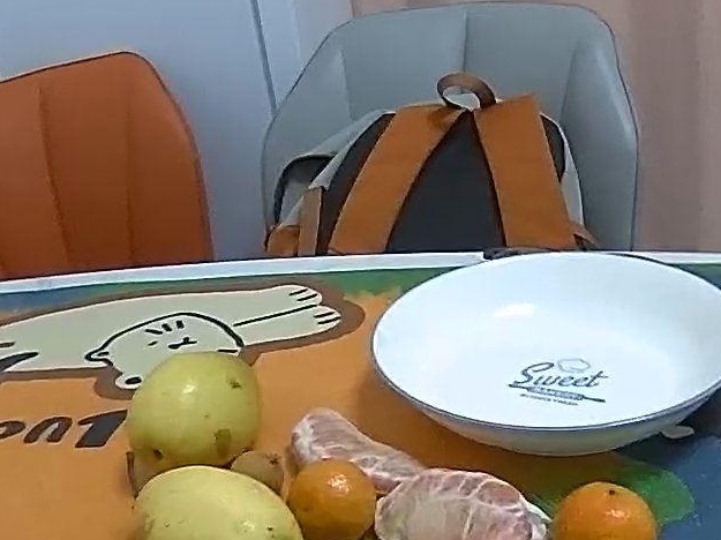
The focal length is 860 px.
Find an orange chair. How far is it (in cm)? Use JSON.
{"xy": [59, 174], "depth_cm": 122.9}
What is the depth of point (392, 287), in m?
0.64
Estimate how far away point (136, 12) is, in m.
1.21
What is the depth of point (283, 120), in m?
1.04
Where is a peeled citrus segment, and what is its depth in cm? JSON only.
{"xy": [463, 518], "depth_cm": 36.5}
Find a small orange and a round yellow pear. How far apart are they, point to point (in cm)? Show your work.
Small orange: pixel (331, 503), depth ≈ 37.1 cm
Round yellow pear: pixel (194, 410), depth ≈ 42.0 cm
Gap in the image plane ≈ 8.1 cm
Depth gap = 42.0 - 37.1 = 4.9 cm
Distance = √(gap in the image plane² + depth gap²) = √(8.1² + 4.9²) = 9.5 cm
